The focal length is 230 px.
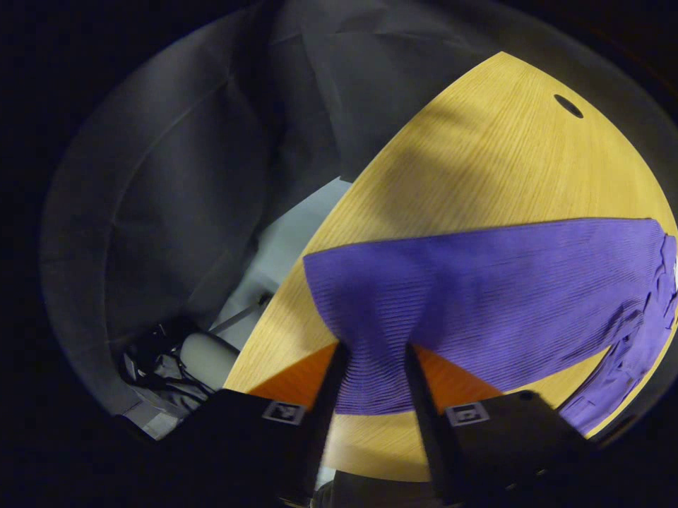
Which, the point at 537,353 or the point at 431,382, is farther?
the point at 537,353

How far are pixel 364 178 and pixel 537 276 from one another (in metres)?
0.146

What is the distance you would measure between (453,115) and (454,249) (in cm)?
12.6

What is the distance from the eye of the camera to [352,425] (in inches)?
5.56

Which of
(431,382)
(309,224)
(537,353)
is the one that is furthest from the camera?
(309,224)

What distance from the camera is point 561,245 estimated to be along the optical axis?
0.111 m

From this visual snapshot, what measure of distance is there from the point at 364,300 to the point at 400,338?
36 millimetres

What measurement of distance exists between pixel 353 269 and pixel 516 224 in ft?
0.398

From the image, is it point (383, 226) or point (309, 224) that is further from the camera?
point (309, 224)

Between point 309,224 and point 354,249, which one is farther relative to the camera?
point 309,224

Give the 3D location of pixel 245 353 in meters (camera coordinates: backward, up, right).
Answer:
(-0.154, -0.088, -0.078)

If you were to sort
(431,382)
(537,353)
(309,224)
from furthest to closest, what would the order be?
(309,224), (537,353), (431,382)

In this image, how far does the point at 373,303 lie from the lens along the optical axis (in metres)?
0.134

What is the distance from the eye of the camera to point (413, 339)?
12.7 cm

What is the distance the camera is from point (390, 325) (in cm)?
13.1

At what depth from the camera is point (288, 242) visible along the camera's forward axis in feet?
3.536

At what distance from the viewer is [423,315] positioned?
12.8cm

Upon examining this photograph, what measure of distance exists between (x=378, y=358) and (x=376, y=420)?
81 mm

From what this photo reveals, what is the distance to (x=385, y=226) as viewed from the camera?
138 millimetres

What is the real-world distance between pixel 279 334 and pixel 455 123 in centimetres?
22.4

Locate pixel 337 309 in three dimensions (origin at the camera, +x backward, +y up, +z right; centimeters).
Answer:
(-13.9, -4.0, -0.1)

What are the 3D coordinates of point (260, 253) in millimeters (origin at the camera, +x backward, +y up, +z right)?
(-1098, 4, -398)

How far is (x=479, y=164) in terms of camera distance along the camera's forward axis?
127mm
